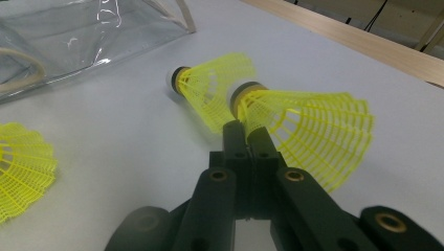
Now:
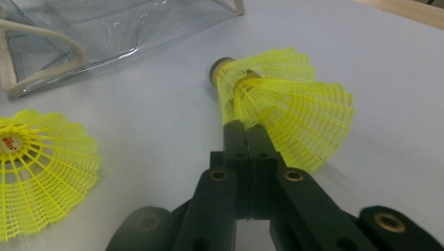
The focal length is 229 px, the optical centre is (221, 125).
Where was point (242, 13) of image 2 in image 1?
[194, 31]
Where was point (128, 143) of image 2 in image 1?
[83, 148]
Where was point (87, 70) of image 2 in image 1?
[47, 84]
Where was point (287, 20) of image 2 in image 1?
[231, 38]
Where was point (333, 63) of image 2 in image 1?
[263, 75]
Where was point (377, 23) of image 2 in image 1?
[303, 41]
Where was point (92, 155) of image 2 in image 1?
[49, 158]
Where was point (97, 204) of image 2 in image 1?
[54, 199]
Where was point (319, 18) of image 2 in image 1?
[258, 36]
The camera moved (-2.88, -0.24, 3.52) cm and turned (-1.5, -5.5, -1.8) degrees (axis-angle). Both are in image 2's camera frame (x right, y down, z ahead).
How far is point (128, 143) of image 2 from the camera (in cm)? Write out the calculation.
Same point in image 1: (83, 148)
Lens distortion: small
Corrected for the turn = (83, 148) rotated by (1.5, 5.5, 1.8) degrees = (111, 137)
Parallax in x = 111 - 128 = -17 px
Pixels from centre = 111 - 221 = -110 px
Depth = (focal length * move right - pixels from centre * move ahead) / parallax = (229 * (-2.88) - (-110) * 3.52) / (-17) = (-659.52 - (-387.2)) / (-17) = -272.32 / (-17) = 16.0 cm
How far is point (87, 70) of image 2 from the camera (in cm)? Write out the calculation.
Same point in image 1: (47, 84)
Lens distortion: small
Corrected for the turn = (47, 84) rotated by (1.5, 5.5, 1.8) degrees = (80, 76)
Parallax in x = 80 - 87 = -7 px, too small to triangulate
Estimated depth: about 21.5 cm
